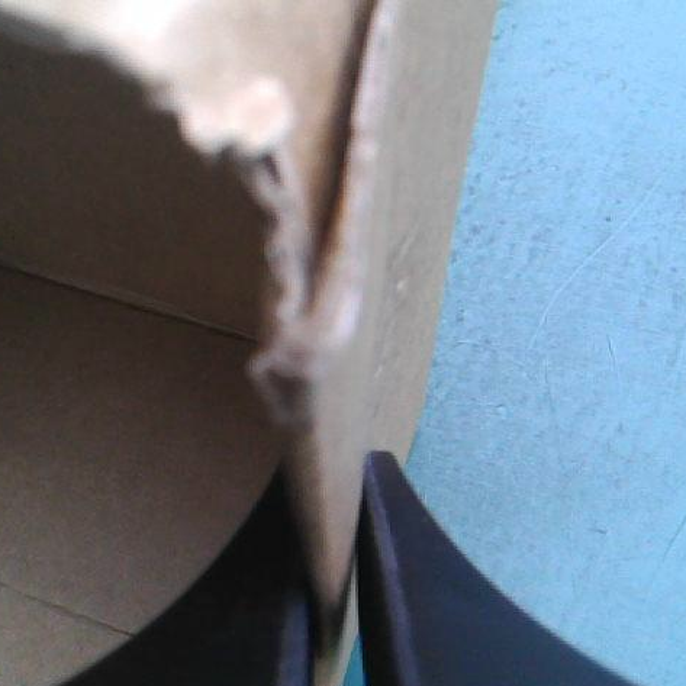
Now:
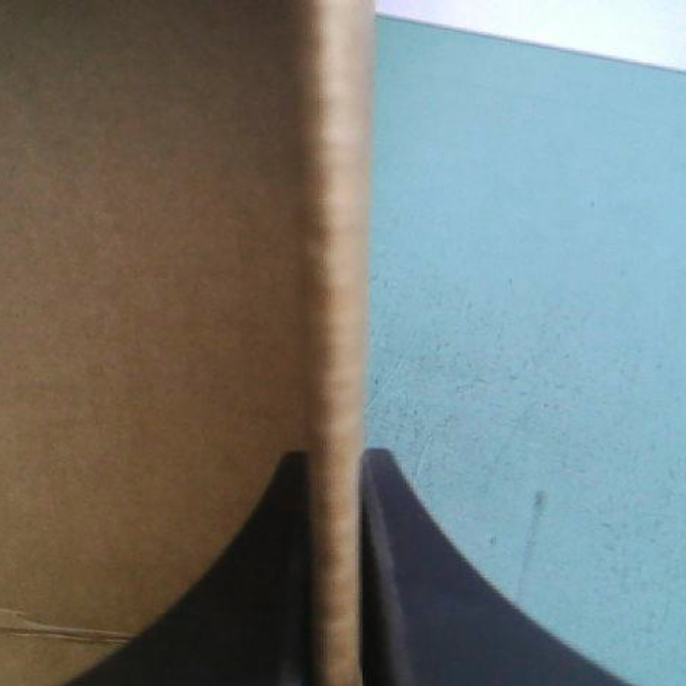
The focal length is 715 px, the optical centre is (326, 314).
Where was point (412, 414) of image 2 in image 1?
[666, 274]
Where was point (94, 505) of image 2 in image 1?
out of view
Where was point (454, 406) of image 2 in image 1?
out of view
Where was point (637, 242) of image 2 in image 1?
out of view
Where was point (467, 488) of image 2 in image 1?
out of view
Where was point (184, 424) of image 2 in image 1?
out of view
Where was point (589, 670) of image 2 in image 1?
on the gripper
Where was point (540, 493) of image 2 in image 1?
out of view
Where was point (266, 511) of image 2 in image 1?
on the gripper
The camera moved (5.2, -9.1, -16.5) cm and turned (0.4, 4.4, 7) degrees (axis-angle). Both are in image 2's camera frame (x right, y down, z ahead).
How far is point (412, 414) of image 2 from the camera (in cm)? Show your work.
In image 1: (666, 274)
Lens distortion: small
Corrected for the turn = (666, 274) rotated by (-0.4, -4.4, -7) degrees = (594, 244)
Disparity in x = 594 - 412 = 182 px
Pixels from centre = 594 - 326 = 268 px
Depth = (focal length * move right - pixels from centre * move ahead) / disparity = (715 * 5.2 - 268 * (-16.5)) / 182 = (3718 - (-4422)) / 182 = 8140 / 182 = 44.7 cm
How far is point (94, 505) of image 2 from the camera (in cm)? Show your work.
In image 1: out of view, so can't triangulate
Estimated depth: about 17.1 cm
